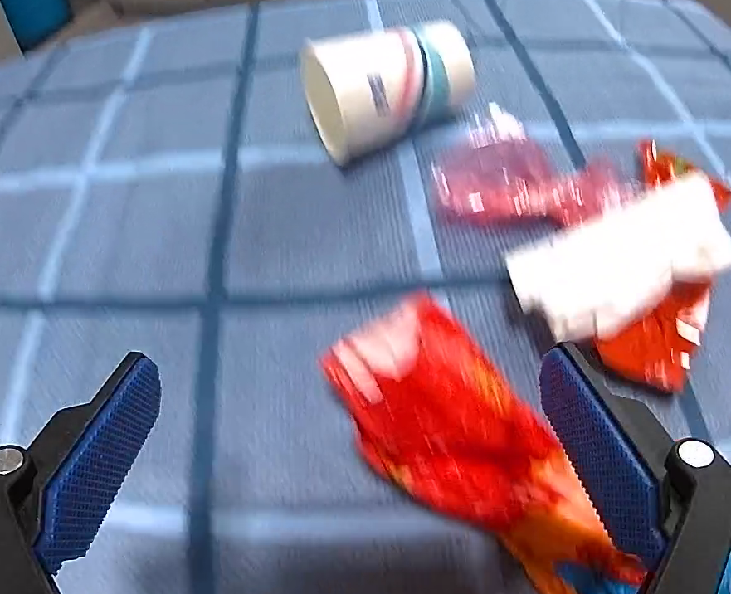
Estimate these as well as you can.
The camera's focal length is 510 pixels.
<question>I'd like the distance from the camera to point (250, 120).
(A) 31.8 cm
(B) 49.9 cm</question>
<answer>A</answer>
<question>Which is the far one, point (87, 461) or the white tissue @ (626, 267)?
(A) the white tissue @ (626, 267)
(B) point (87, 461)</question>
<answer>A</answer>
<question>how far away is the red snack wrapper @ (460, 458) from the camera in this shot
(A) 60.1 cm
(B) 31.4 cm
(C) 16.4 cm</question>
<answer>C</answer>
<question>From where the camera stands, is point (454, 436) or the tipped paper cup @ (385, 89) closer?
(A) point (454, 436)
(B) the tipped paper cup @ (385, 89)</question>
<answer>A</answer>
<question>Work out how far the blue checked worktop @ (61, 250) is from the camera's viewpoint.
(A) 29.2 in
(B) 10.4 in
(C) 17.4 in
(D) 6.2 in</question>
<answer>B</answer>
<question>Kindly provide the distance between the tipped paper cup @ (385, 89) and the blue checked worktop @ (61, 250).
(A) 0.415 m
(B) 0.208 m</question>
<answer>B</answer>
